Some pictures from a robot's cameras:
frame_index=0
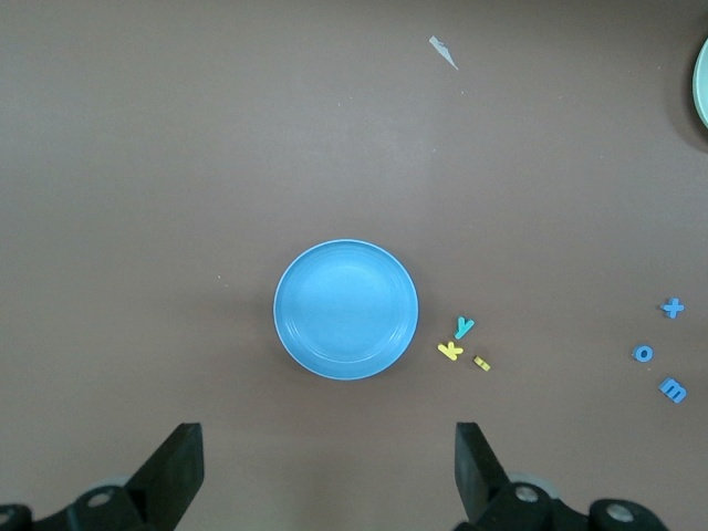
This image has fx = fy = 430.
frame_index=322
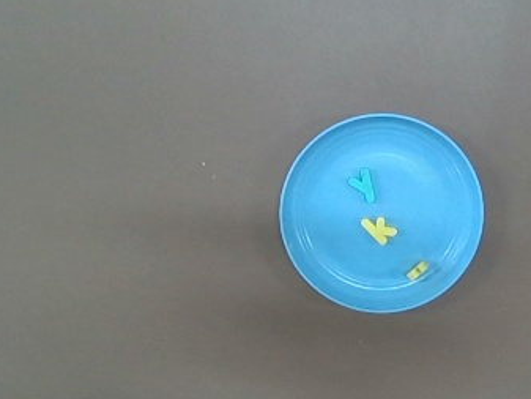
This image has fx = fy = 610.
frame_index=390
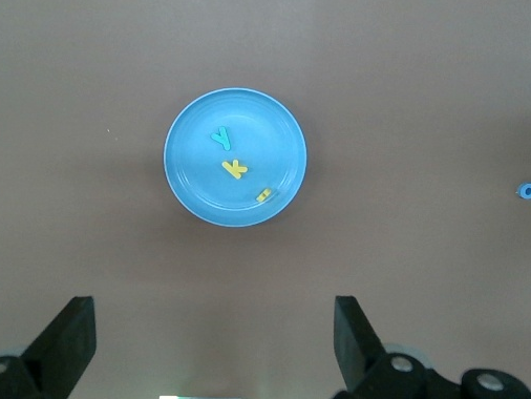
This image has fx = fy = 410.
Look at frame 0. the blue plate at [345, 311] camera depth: 61cm.
